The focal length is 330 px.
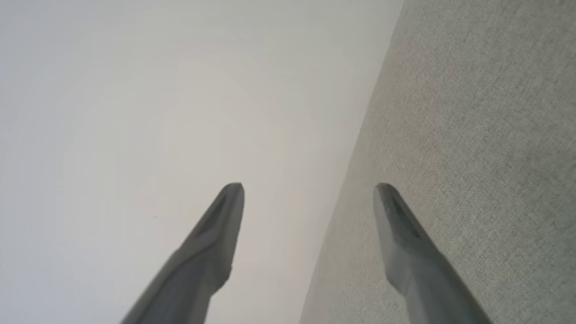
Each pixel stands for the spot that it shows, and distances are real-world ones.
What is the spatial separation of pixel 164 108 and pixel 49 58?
0.617ft

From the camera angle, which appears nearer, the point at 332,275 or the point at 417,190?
the point at 417,190

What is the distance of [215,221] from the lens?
0.09 meters

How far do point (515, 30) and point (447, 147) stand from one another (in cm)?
7.8

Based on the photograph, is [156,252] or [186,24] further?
[156,252]

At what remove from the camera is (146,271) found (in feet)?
2.69

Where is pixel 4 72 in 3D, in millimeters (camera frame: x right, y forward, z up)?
(-459, 527, 145)

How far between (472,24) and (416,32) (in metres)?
0.08

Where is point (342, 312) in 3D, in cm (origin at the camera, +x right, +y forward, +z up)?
(6.2, 38.6, -17.2)

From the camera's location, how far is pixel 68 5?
0.47 meters

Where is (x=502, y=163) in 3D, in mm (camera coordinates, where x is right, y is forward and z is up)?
(108, 161, -1)

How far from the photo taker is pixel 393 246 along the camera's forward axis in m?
0.08

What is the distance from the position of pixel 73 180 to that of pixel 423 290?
741mm

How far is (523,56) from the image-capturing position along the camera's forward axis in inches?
5.90

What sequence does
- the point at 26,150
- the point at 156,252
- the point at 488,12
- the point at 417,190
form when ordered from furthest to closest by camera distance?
the point at 156,252, the point at 26,150, the point at 417,190, the point at 488,12

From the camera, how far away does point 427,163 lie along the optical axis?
0.23m

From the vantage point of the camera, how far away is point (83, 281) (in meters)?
0.84

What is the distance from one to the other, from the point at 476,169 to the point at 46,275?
97.1cm

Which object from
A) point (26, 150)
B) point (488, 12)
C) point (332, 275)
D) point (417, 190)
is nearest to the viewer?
point (488, 12)

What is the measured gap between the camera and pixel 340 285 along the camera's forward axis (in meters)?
0.40

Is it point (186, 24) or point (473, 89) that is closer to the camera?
point (473, 89)

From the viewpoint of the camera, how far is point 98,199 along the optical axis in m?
0.69

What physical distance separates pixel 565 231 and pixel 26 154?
78.0 centimetres
